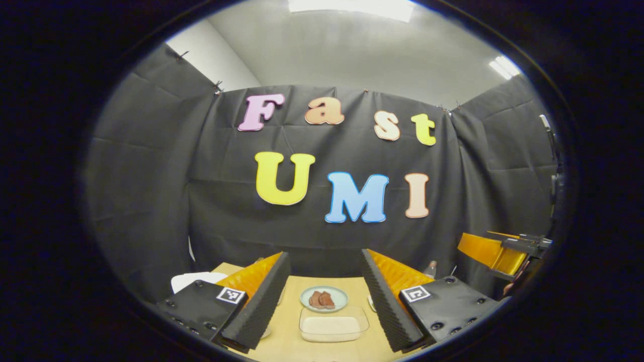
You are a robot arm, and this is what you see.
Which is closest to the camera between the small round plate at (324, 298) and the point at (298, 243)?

the small round plate at (324, 298)

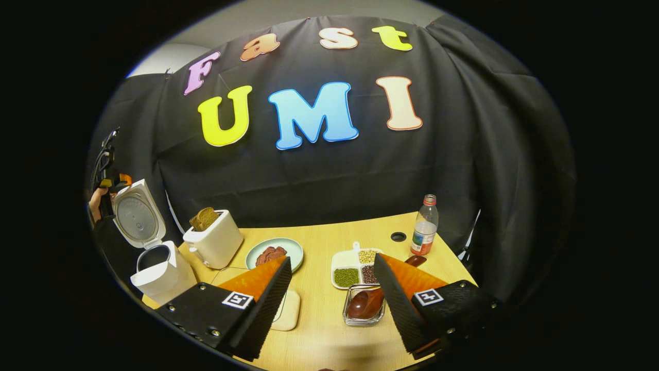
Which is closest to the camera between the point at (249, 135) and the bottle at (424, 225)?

the bottle at (424, 225)

